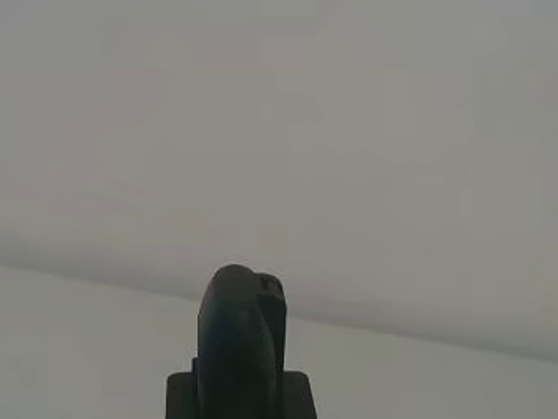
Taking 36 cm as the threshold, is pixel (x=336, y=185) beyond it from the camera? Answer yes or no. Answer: yes
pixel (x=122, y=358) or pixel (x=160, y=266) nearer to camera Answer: pixel (x=122, y=358)
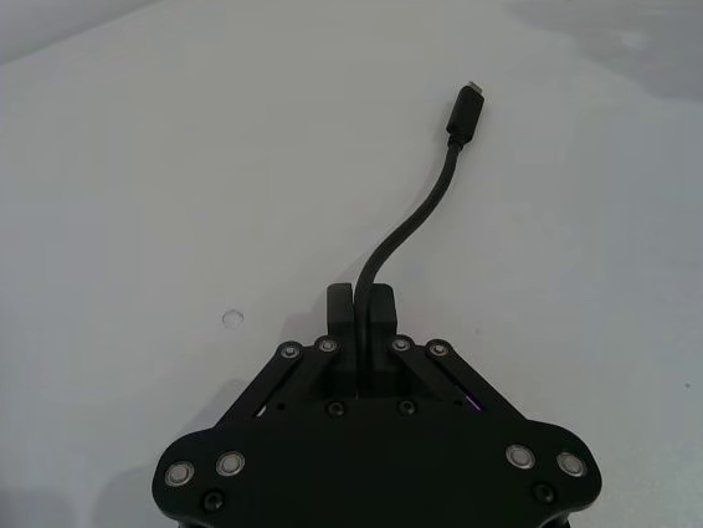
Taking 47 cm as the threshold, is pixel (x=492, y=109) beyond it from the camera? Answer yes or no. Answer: no
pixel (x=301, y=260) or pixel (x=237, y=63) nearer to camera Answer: pixel (x=301, y=260)
